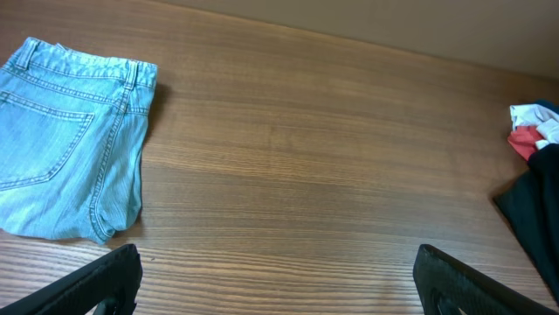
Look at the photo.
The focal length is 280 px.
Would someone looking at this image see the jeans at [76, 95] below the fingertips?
No.

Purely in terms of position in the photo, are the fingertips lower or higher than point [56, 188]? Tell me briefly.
In the photo, the fingertips appear lower than point [56, 188].

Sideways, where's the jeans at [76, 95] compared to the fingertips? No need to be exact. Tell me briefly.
295 mm to the left or so.

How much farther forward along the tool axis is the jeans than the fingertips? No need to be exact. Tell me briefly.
Looks like 333 mm.

